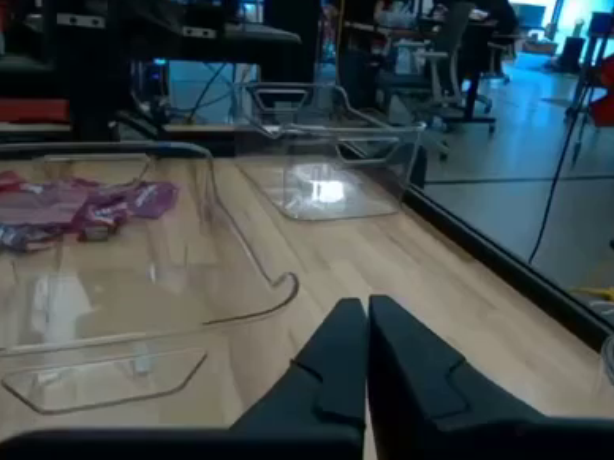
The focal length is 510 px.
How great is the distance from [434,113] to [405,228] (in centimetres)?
402.8

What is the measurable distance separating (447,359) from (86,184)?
0.576 m

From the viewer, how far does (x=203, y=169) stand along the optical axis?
68.2 cm

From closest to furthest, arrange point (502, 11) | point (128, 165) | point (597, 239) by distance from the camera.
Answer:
point (128, 165) → point (597, 239) → point (502, 11)

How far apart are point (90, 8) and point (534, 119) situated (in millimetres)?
5033

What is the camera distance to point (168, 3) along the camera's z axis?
51.7cm

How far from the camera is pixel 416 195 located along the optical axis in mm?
624

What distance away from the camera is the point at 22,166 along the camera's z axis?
2.090 ft

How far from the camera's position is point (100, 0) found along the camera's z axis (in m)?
0.491

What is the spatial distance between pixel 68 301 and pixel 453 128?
4546mm

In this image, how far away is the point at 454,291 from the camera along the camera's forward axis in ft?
1.493

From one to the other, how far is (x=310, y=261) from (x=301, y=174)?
0.165m

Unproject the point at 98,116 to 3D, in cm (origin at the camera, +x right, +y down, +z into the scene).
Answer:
(-26.8, -14.6, 65.9)

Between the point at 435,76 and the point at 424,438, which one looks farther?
the point at 435,76

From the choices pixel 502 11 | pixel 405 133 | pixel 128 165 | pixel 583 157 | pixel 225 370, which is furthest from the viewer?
pixel 583 157

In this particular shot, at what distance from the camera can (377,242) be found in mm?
528

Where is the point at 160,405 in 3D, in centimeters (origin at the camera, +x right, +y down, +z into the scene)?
(-8.6, 10.3, 29.9)

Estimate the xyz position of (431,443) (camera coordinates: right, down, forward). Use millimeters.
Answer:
(14, 25, 59)

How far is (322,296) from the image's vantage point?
425mm

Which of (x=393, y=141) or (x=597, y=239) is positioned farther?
(x=597, y=239)

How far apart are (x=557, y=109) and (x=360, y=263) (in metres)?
4.951

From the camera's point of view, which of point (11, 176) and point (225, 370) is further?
point (11, 176)

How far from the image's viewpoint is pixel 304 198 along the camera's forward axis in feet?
1.971
